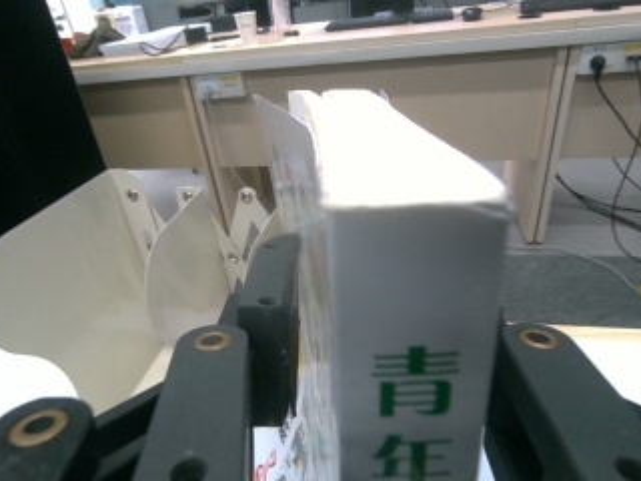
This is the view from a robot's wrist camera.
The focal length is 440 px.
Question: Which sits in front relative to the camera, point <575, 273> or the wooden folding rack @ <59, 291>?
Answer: The wooden folding rack @ <59, 291> sits closer.

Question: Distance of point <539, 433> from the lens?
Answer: The camera is 0.06 m from point <539, 433>.

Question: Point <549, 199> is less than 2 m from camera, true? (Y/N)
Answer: Y.

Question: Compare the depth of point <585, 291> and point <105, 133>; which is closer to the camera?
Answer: Looks like point <585, 291>.

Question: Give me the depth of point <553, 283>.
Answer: That's 1.42 m.

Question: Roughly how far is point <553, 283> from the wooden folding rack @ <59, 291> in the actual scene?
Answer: 1.47 m or so.

